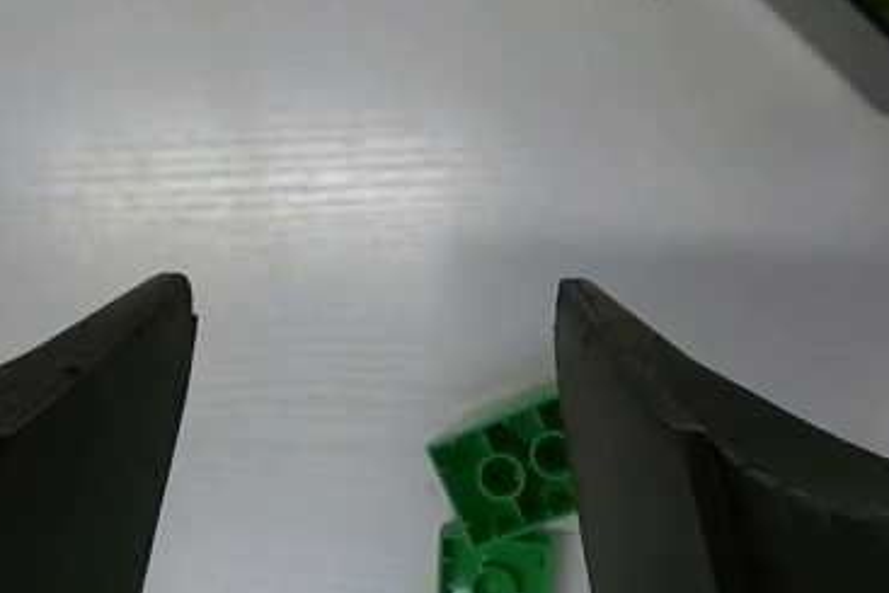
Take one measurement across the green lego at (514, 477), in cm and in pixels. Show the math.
Actual size ≈ 3.1 cm
Opposite edges: (490, 420), (536, 526)
Size in the image = √((536 - 490)² + (526 - 420)²) = 116 px
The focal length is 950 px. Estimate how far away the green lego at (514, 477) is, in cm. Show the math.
Depth = focal length × actual size / size in the image = 950 × 3.1 / 116 = 25.4 cm
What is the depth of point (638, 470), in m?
0.095
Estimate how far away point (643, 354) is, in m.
0.109
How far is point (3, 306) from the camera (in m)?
0.310
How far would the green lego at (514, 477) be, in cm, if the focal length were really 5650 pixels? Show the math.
Depth = focal length × actual size / size in the image = 5650 × 3.1 / 116 = 151.0 cm
